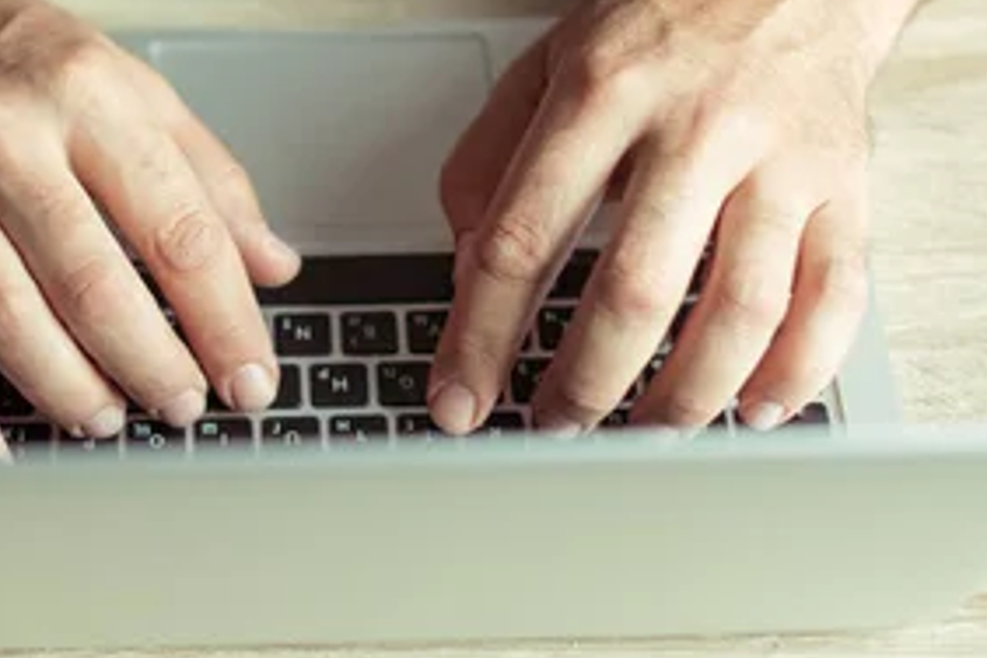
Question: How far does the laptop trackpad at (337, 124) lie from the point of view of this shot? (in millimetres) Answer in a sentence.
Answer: In this image, the depth of the laptop trackpad at (337, 124) is roughly 931 millimetres.

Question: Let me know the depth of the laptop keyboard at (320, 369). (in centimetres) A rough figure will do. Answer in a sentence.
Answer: The laptop keyboard at (320, 369) sits 87 centimetres from the camera.

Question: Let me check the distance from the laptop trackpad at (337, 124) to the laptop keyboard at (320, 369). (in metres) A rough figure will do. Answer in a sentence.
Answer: The real-world distance between the laptop trackpad at (337, 124) and the laptop keyboard at (320, 369) is approximately 0.09 metres.

